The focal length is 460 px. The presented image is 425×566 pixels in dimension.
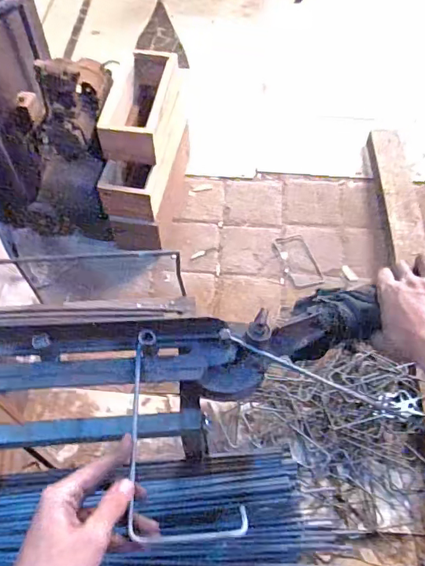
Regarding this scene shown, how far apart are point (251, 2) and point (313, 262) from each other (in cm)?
172.0

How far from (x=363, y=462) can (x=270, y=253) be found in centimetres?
73.2

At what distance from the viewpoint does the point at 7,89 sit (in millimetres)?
1489

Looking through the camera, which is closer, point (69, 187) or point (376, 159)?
point (69, 187)

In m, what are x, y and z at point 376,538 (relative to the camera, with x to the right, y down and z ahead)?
(0.405, 0.631, 1.031)

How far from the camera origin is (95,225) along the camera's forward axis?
1.475 metres

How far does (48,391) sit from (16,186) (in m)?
0.653

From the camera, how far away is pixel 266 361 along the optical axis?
1.533 feet

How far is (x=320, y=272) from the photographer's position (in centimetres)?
147.1

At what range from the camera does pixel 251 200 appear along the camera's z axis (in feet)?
5.516

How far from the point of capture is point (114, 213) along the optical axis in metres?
1.460

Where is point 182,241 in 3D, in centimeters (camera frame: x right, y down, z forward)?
(-9.6, -12.7, 155.9)

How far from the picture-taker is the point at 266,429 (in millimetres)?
1174

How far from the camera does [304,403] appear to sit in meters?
1.189

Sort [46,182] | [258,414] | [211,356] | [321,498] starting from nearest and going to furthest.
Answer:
[211,356] → [321,498] → [258,414] → [46,182]

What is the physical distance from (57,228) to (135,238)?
0.791ft

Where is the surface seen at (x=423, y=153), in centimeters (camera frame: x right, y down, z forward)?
(81.1, -48.4, 182.1)

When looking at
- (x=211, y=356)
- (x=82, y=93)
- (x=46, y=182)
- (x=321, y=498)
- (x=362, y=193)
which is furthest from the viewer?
(x=362, y=193)

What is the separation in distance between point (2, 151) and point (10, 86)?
0.210m

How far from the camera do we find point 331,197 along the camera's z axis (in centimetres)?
170.7

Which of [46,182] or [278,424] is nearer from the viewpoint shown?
[278,424]

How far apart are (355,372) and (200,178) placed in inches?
36.74
